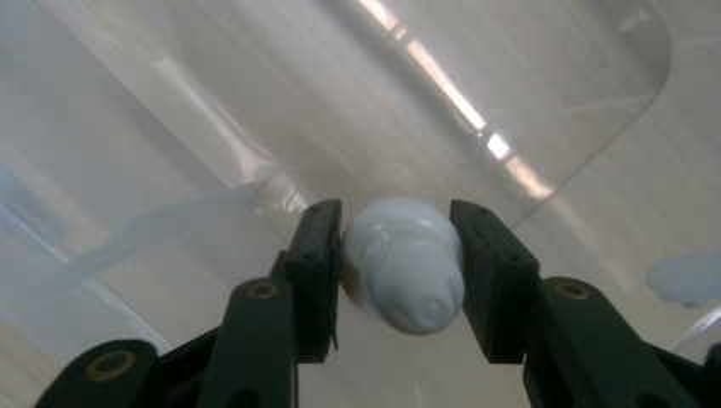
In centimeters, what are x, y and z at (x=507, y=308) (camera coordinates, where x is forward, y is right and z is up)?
(7.4, 3.0, -2.1)

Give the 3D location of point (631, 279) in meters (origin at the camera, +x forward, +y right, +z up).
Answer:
(0.169, 0.125, -0.035)

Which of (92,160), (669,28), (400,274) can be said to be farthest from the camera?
(92,160)

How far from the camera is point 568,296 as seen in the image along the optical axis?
0.218ft

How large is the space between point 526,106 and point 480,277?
0.104m

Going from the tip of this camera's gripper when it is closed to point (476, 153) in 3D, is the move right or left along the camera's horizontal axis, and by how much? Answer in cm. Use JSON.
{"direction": "right", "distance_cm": 4.2}

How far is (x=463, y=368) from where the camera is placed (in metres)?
0.182

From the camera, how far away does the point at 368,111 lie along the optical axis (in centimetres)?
15.9

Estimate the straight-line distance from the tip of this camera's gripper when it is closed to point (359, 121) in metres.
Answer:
0.064

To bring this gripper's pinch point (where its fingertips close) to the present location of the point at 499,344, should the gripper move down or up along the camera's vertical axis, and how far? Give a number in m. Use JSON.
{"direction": "down", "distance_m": 0.023}

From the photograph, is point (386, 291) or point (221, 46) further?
point (221, 46)

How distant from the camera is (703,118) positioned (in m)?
0.154

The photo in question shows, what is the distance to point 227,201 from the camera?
0.558 ft

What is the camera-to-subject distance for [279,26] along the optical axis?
0.504 ft

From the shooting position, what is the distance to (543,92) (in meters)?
0.154

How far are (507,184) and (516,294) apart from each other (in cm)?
9.9

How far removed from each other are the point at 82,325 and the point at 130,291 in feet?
0.110

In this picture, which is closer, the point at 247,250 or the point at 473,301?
the point at 473,301

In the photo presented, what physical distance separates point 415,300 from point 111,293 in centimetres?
17.6

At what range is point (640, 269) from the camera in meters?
0.168

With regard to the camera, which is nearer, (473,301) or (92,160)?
(473,301)

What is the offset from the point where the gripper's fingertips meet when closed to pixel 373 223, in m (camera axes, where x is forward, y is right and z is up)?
(-0.024, -0.006, 0.002)

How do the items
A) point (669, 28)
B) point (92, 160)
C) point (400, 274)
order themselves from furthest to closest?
point (92, 160)
point (669, 28)
point (400, 274)

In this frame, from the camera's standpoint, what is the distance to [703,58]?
0.149 meters

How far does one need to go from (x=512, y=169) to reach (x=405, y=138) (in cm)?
4.9

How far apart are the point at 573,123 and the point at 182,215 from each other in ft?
0.587

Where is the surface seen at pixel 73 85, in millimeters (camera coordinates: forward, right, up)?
(162, -127, 52)
